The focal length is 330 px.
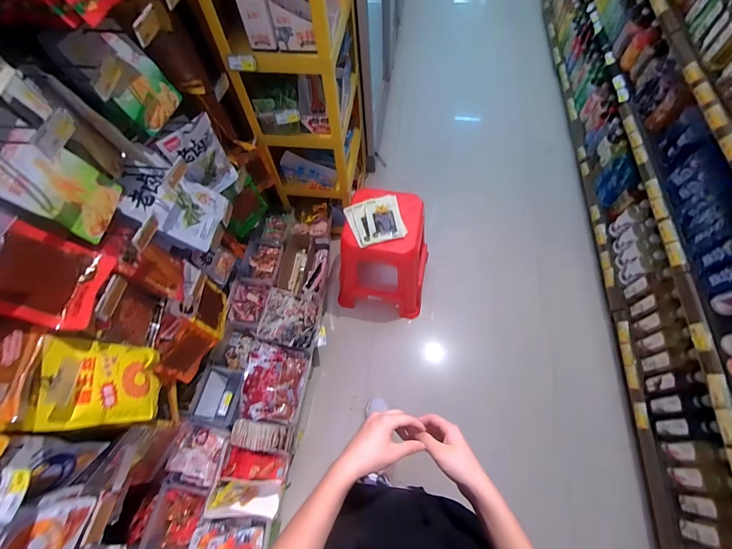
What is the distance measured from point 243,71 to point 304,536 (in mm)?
1209

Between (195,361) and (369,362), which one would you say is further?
(369,362)

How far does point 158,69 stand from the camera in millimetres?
894

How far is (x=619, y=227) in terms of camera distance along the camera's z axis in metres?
1.542

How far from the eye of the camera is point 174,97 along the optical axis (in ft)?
3.089

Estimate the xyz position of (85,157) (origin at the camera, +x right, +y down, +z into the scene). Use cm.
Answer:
(-64.2, -26.8, 75.6)

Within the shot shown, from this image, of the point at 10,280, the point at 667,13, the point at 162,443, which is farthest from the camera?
the point at 667,13

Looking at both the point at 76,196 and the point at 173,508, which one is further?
the point at 173,508

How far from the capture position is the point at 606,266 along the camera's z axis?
1578 mm

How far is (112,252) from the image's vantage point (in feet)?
2.626

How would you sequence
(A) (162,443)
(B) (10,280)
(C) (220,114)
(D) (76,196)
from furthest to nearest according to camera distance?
1. (C) (220,114)
2. (A) (162,443)
3. (D) (76,196)
4. (B) (10,280)

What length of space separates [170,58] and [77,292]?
668 millimetres

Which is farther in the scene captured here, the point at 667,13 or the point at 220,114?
the point at 667,13

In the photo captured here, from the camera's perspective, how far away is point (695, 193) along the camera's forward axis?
116.5 centimetres

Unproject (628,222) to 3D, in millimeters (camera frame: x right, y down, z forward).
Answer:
(1191, -238, 1497)

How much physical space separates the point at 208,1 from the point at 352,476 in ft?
3.821

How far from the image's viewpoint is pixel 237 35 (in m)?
1.080

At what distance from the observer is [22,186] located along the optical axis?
2.074ft

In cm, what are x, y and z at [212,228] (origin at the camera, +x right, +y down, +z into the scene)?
(-49.0, -14.7, 105.4)

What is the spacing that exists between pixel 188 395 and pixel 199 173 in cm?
83.4

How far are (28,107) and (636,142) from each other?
2020 millimetres

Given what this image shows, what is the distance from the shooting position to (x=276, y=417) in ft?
4.119

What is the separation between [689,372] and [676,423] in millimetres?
192
